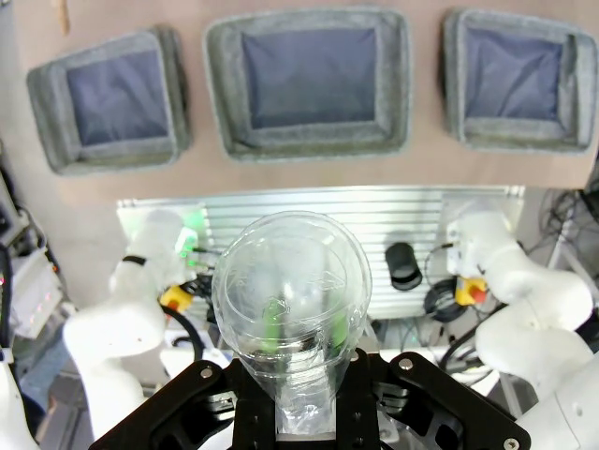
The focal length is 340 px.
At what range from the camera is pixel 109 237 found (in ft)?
6.05

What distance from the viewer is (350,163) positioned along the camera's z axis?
1.947 ft

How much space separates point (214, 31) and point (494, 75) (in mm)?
457

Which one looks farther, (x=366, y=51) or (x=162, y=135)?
(x=162, y=135)

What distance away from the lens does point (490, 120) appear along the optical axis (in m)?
0.52

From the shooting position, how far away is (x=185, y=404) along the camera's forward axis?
3.50 inches

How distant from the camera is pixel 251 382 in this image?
97 mm

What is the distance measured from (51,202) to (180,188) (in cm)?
168.5

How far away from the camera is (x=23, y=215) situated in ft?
5.74

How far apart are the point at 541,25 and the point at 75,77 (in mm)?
813

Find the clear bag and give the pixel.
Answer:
[291,299]

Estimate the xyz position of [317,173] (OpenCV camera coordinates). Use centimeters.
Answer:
(3.6, -10.5, 60.9)

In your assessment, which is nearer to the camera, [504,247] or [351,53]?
[351,53]

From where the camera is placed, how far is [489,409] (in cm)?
7.4

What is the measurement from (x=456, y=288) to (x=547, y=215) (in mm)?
1206

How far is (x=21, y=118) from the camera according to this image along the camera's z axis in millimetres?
1399

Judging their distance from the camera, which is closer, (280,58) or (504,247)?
(280,58)

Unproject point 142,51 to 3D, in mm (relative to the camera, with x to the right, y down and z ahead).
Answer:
(-259, -303, 476)
